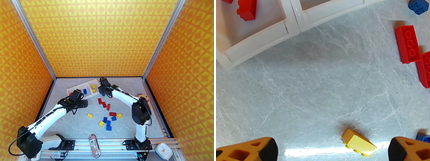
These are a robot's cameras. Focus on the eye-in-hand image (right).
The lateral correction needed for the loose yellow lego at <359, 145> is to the right.
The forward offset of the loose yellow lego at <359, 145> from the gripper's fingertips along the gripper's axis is 70 mm.
